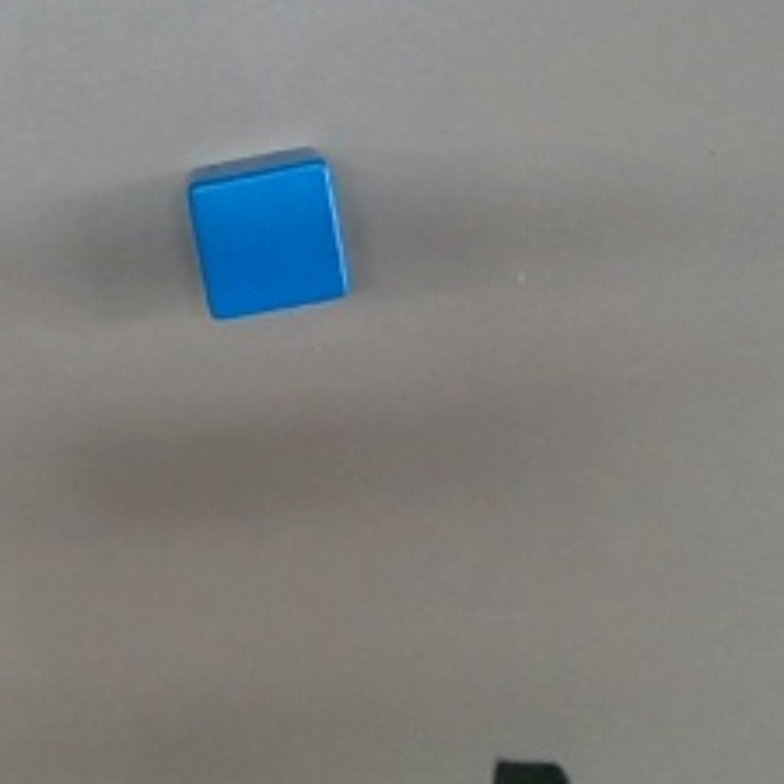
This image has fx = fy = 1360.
which way would the blue block at pixel (267, 211) have to go, left or right, to be in the middle of the frame horizontally? Answer in JSON.
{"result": "right"}

Is the blue block at pixel (267, 211) over 0.077 m wide? Answer in JSON.
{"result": false}

